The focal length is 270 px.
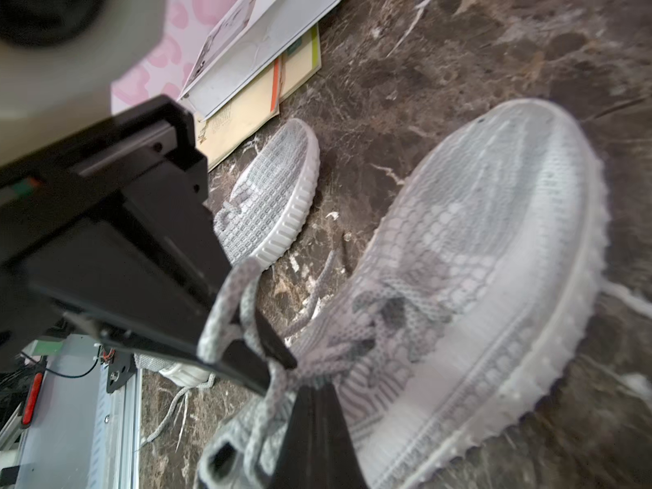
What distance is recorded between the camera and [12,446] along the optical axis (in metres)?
0.606

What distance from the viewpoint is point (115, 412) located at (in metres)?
0.351

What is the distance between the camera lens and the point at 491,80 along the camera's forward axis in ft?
0.588

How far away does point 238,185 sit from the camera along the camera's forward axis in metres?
0.259

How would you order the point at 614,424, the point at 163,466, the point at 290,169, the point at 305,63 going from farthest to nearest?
the point at 305,63 → the point at 163,466 → the point at 290,169 → the point at 614,424

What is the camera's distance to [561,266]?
0.113 meters

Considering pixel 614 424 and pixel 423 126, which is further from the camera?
pixel 423 126

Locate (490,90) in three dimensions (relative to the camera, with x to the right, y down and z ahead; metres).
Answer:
(0.102, -0.090, 0.177)

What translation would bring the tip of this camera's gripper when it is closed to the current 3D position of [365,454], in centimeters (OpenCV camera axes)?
(2.1, 2.9, 1.7)

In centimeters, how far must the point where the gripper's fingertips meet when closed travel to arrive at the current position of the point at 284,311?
13.4

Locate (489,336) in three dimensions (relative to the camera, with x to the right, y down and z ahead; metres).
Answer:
(0.064, 0.034, 0.113)

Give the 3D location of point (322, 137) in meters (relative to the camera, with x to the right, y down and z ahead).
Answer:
(-0.004, -0.095, 0.262)

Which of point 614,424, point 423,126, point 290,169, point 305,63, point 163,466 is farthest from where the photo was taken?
point 305,63

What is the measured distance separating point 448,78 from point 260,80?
252 millimetres

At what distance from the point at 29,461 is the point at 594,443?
0.862m

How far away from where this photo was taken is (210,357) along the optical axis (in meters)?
0.081

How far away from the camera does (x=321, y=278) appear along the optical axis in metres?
0.212

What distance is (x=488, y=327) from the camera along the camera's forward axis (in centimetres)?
11.4

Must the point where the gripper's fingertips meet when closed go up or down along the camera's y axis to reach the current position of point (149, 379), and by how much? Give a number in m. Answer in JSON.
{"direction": "down", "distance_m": 0.105}

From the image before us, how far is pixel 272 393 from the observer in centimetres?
9.1

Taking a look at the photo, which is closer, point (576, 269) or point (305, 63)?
point (576, 269)

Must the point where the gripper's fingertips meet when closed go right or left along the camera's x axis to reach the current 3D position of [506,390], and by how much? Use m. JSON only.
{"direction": "right", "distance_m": 0.072}

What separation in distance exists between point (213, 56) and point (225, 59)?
0.134 ft

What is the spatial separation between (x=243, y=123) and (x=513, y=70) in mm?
289

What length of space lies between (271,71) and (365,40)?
0.136 meters

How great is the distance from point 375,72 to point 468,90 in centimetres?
9.1

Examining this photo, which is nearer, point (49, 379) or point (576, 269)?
point (576, 269)
